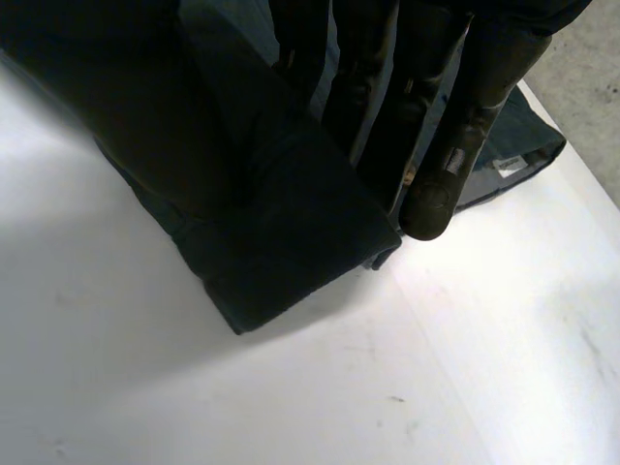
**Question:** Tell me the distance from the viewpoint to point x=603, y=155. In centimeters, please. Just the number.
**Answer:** 54.3

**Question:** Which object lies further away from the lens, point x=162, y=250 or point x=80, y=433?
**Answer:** point x=162, y=250

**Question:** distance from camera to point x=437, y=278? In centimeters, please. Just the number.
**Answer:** 19.3

